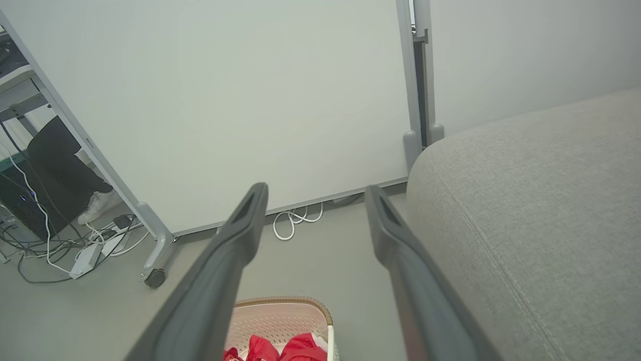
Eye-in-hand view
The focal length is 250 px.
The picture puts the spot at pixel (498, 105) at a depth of 70 centimeters.
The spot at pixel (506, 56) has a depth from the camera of 63 centimeters.
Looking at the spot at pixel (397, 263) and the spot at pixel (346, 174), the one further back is the spot at pixel (346, 174).
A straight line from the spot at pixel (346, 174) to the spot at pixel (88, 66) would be 79 centimeters long.
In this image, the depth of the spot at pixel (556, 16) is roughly 57 centimeters.
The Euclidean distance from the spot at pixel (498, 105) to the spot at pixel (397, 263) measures 84 centimeters.
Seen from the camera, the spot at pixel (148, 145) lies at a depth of 75 centimeters.
